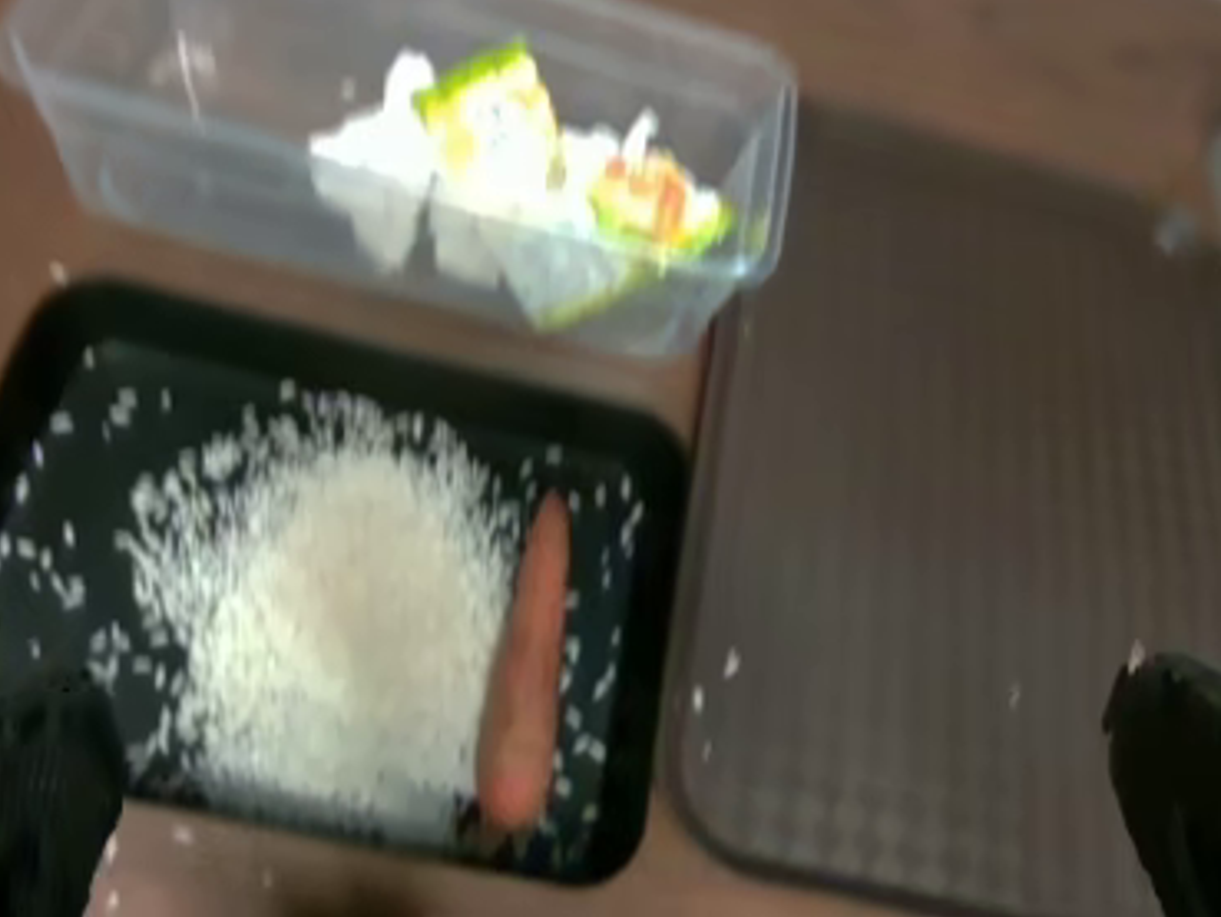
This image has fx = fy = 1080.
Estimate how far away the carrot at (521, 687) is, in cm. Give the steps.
Real size: about 12.5 cm
Opposite edges: (508, 829), (540, 503)
Apparent size = sqrt((540 - 508)^2 + (829 - 503)^2) = 328 px
Depth = focal length * real size / apparent size = 1080 * 12.5 / 328 = 41.2 cm
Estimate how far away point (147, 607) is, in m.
0.41
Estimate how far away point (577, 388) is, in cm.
49.9
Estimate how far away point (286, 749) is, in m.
0.40
